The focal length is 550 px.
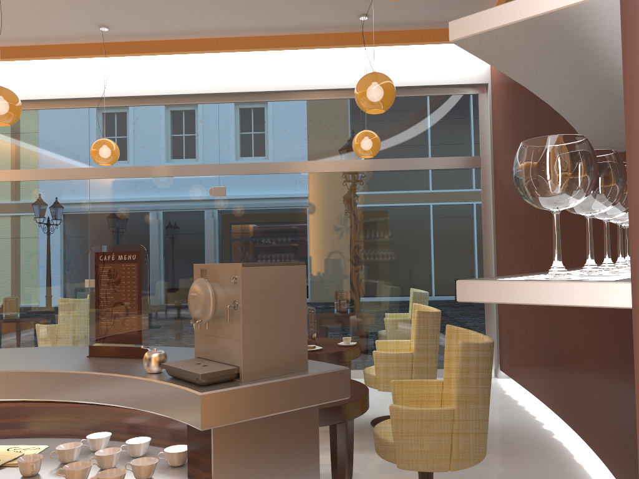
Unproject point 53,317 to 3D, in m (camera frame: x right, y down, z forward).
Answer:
(-3.30, 0.97, 6.87)

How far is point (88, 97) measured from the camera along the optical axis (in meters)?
6.85

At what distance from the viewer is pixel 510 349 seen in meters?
6.03

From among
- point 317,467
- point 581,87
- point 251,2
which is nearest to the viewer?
point 581,87

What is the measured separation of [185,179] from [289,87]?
171 centimetres

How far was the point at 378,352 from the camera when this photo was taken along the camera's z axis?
4534mm

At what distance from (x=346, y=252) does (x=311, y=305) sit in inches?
30.4

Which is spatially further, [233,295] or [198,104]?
[198,104]

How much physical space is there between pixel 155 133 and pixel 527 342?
4.92 m

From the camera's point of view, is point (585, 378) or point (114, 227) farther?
point (114, 227)

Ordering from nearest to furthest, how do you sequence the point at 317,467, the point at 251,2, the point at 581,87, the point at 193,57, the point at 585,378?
the point at 581,87, the point at 317,467, the point at 585,378, the point at 251,2, the point at 193,57

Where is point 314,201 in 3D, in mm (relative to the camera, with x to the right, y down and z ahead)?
(-65, -468, 6749)

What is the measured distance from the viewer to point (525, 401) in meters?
5.44

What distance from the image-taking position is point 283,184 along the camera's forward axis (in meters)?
6.78

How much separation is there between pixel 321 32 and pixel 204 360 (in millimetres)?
5307

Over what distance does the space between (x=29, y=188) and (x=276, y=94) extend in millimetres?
3316

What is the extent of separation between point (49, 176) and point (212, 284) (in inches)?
242

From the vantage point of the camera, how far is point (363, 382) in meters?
6.42

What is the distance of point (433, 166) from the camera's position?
6679mm

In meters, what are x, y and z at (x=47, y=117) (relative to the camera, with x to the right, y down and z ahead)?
(-3.42, -1.53, 6.96)

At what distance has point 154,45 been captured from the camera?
6.38 meters

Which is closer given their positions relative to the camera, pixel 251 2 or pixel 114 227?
pixel 251 2

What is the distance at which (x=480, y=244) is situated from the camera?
261 inches
